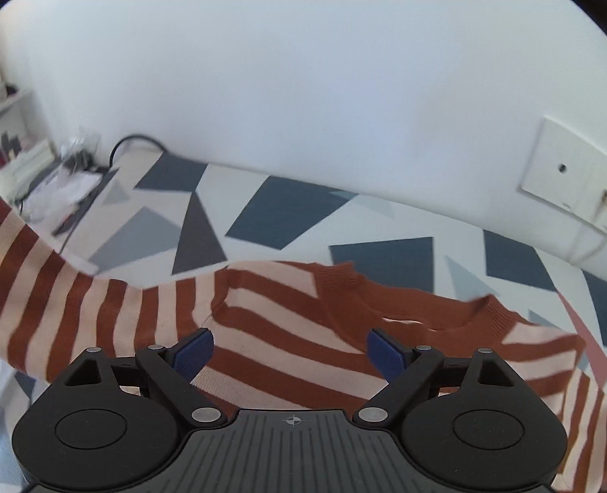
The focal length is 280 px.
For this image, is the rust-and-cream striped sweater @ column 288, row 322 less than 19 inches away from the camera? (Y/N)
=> Y
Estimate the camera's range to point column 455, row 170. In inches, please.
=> 10.0 inches
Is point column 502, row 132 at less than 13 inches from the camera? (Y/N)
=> Y
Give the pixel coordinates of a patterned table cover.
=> column 281, row 216
